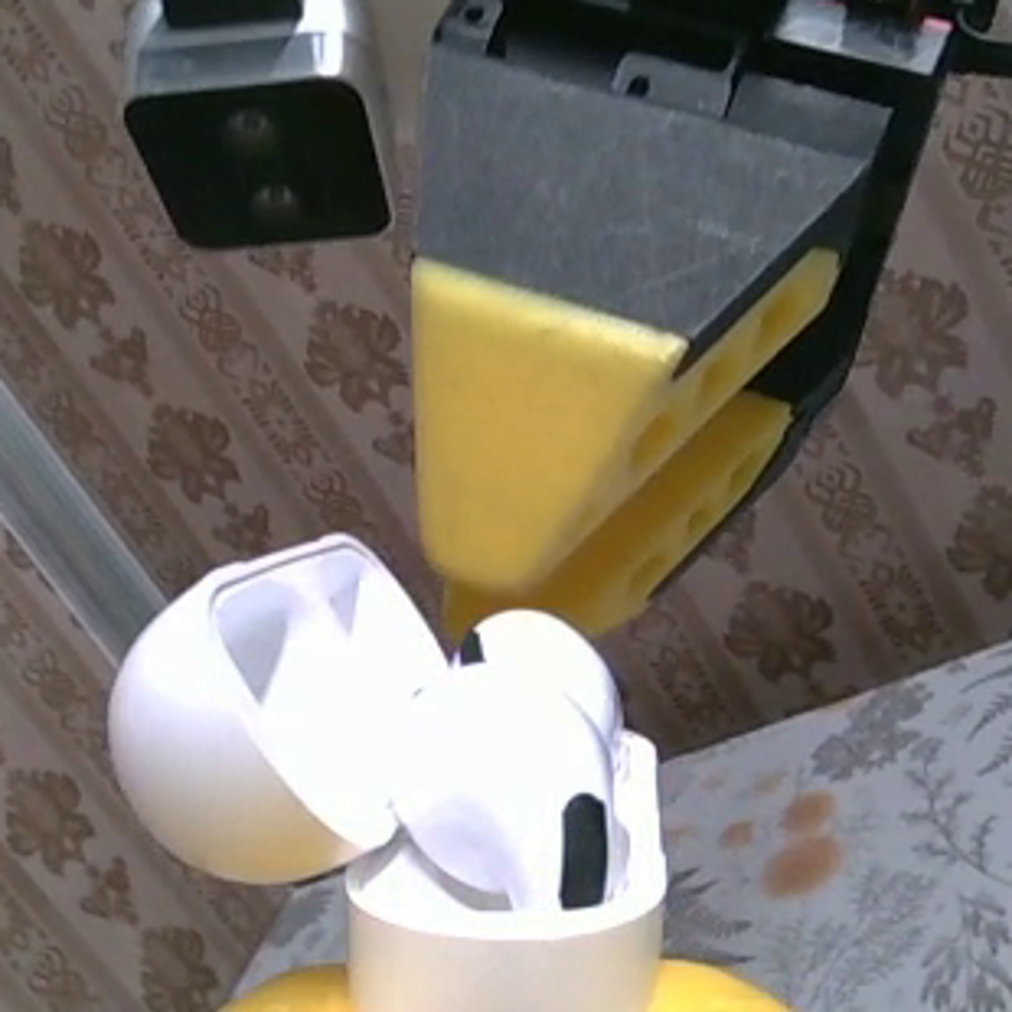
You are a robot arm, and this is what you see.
Q: Measured horizontally, which is nearer the right border of the photo: the lid or the earbud at (504, 775)?
A: the earbud
Q: If one arm comes in from the left edge of the photo and another from the right, which arm is farther from the lid, right or left?
A: right
